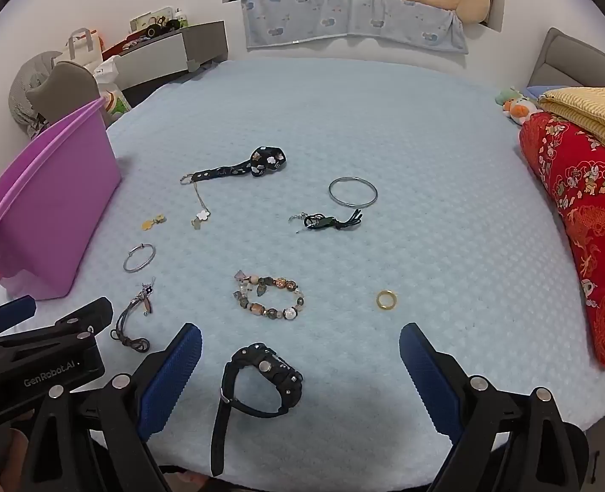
<question>Estimate the camera's range to the point at (116,329). [mm] No need to be exact. Tell me briefly.</question>
<answer>Its depth is about 239 millimetres.</answer>
<question>Of the point at (443,419) and the point at (147,324), which one is farther from the camera? Tell me briefly.</question>
<answer>My answer is the point at (147,324).</answer>
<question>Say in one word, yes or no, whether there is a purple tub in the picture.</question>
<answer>Yes</answer>
<question>Work out how far the bed located at (427,142) is from the camera's viewpoint. [mm] No need to be exact. Tell me briefly.</question>
<answer>Its depth is about 491 millimetres.</answer>
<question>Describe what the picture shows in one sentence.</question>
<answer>Bracelets, rings and other small accessories are spread out on a pale blue quilted surface, with a purple tub on the left and a dark gripper in the foreground.</answer>
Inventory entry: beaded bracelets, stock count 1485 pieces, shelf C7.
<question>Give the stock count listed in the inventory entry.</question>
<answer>1485 pieces</answer>
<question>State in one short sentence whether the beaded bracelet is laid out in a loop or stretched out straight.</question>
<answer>The beaded bracelet is laid out in a loop.</answer>
